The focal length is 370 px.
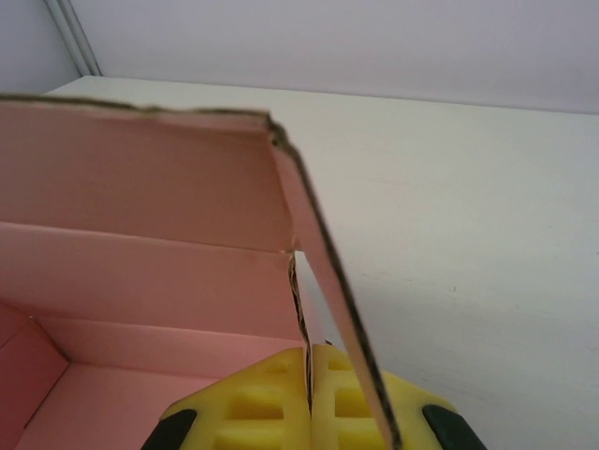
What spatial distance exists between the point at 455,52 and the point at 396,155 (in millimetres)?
162

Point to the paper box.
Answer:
(141, 244)

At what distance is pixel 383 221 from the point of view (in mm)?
264

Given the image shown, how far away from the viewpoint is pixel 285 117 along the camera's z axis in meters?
0.417

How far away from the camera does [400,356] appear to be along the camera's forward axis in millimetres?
185

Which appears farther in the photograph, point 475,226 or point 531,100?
point 531,100

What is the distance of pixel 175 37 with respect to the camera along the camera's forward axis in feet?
1.780

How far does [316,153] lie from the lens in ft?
1.140

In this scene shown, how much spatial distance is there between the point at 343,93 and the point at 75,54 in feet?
1.509

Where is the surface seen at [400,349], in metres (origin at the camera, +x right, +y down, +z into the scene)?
(0.051, 0.064, 0.188)

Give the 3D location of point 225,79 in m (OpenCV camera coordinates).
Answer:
(-0.116, -0.219, 0.550)

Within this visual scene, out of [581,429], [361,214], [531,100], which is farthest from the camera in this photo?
[531,100]

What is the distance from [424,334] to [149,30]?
58.6 centimetres

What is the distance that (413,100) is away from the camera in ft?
1.447

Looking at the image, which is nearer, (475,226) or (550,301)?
(550,301)

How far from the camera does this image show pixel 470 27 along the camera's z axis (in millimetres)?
373

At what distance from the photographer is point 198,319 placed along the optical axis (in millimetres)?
137

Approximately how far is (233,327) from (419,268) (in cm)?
13.5
